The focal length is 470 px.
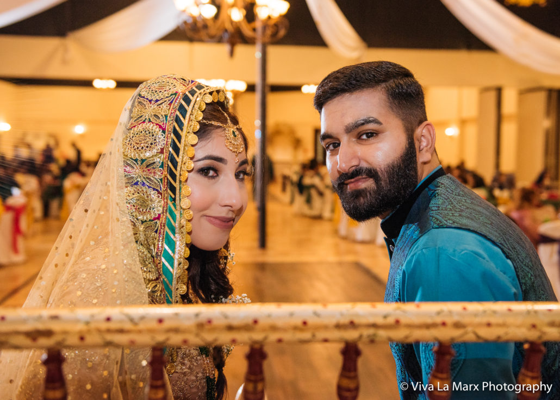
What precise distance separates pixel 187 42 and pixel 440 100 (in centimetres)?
916

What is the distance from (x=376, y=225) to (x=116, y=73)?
6114 mm

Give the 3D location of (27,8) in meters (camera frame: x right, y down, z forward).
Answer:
(-1.79, -1.35, 3.36)

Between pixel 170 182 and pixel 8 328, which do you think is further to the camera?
pixel 170 182

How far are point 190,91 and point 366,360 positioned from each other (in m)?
2.58

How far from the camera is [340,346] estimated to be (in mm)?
3564

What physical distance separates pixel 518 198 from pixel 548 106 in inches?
333

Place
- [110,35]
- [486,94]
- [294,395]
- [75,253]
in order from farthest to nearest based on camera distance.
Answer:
1. [486,94]
2. [110,35]
3. [294,395]
4. [75,253]

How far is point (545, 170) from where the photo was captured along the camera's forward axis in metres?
7.98

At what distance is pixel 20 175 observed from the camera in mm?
6578

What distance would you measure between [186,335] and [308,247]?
6.95m

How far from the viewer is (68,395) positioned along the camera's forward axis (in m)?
1.02

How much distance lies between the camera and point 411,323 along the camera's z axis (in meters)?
0.74

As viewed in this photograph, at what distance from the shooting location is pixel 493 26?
4.35 metres

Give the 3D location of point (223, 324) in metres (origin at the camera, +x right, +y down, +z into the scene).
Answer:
(-0.09, 0.19, 0.72)

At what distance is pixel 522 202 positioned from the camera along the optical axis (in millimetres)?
4383

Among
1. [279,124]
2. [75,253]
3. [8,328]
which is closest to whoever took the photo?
[8,328]

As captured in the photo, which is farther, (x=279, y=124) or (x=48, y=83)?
(x=279, y=124)

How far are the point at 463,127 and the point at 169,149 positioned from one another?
47.3 ft

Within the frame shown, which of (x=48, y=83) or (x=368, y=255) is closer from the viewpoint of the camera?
(x=368, y=255)

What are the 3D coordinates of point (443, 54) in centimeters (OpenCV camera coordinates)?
(357, -318, 1034)

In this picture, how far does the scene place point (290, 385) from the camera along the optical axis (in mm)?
2930

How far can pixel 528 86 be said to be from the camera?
11.2 metres
